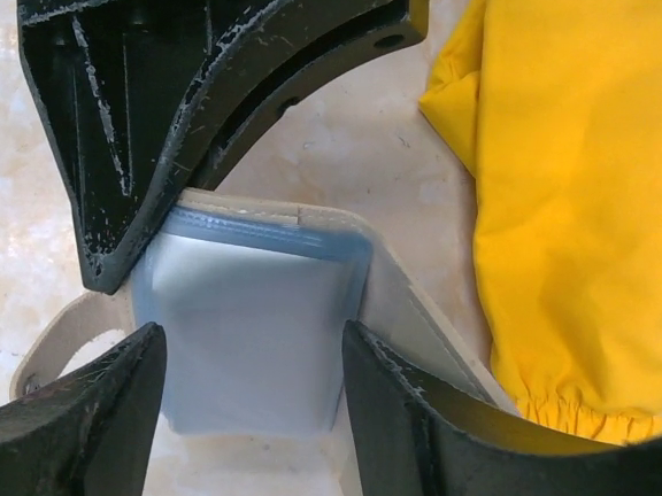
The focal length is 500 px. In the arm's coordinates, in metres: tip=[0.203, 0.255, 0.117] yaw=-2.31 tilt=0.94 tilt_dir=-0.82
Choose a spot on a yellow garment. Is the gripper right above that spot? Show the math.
Yellow garment: at (607, 191)
Going straight down, the gripper lands at: (252, 331)
Offset right in the image ~ 0.170 m
Offset up in the image ~ 0.062 m
Image right, in the arm's axes = (cos(yaw), sin(yaw)) = (cos(-2.31), sin(-2.31)) = (-0.674, -0.739)
Image up, in the arm's axes = (-sin(yaw), cos(yaw)) = (0.739, -0.674)
Move = offset right * image right + offset up * image up = 0.170 * (-0.674, -0.739) + 0.062 * (0.739, -0.674) = (-0.069, -0.167) m
Goal = tip + move = (0.203, 0.255) + (-0.069, -0.167) = (0.134, 0.088) m
Distance to move = sqrt((-0.069)**2 + (-0.167)**2) = 0.181 m
Lined up (within 0.02 m)? 0.181 >= 0.02, so no
